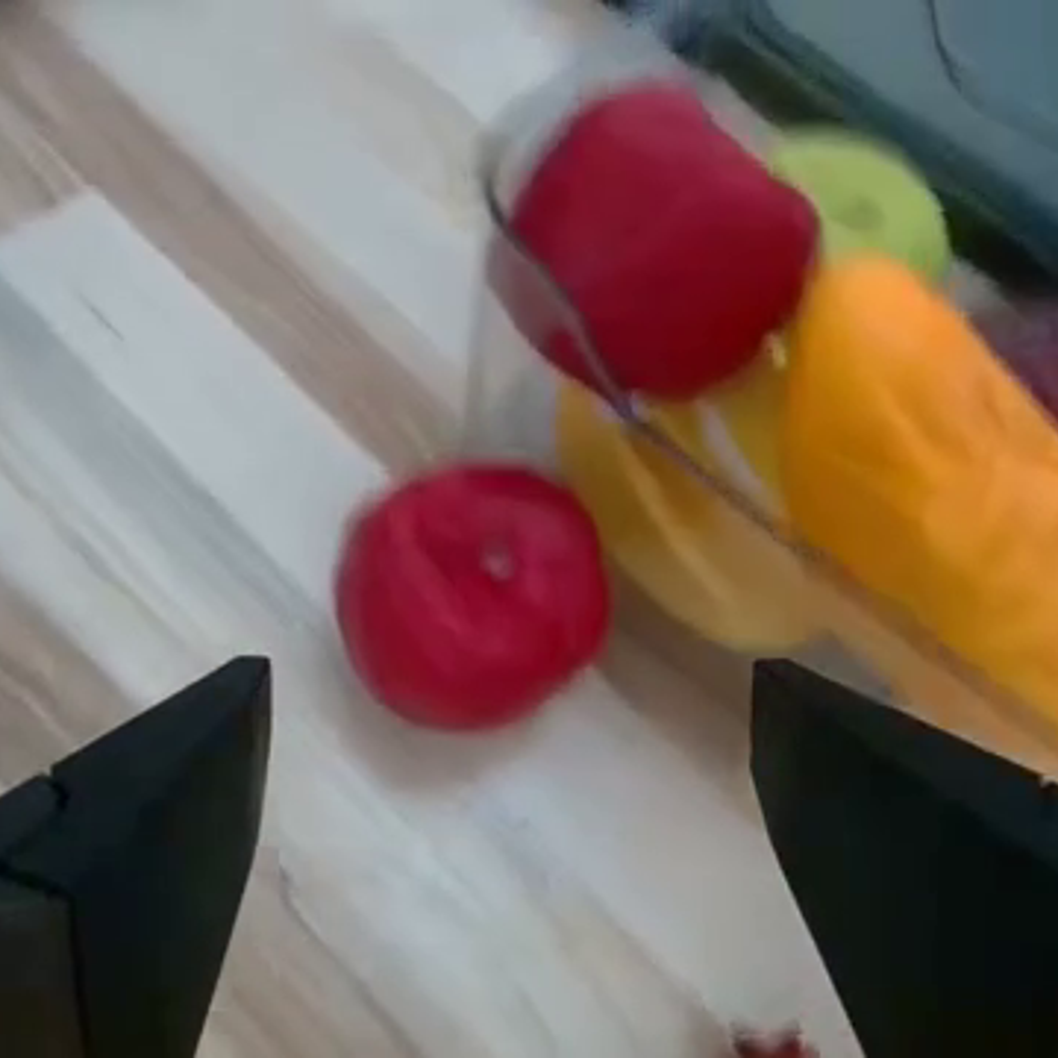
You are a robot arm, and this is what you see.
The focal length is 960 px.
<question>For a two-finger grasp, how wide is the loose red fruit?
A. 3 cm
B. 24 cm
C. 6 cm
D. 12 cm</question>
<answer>C</answer>
